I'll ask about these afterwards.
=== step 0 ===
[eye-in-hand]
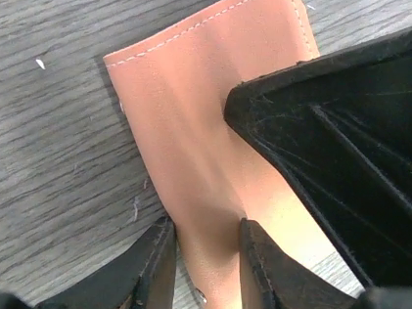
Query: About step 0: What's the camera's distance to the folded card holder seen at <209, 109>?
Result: around 0.137m
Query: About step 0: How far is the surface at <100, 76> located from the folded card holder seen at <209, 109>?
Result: around 0.035m
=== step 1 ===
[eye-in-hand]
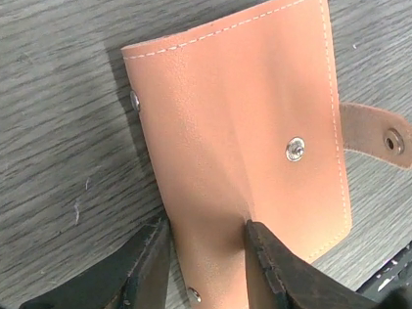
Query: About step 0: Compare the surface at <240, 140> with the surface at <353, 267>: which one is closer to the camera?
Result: the surface at <353, 267>
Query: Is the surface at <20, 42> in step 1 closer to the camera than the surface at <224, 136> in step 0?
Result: yes
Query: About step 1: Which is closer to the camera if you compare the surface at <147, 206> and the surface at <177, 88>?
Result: the surface at <177, 88>
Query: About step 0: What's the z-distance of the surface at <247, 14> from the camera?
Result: around 0.139m
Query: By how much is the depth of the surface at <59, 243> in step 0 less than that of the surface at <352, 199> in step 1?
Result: 0.073m
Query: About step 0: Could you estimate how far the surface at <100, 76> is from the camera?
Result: around 0.133m
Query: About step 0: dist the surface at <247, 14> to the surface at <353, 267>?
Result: around 0.085m
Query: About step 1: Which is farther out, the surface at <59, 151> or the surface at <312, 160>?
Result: the surface at <312, 160>
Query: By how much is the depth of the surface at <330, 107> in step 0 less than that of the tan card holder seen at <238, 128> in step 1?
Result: 0.034m
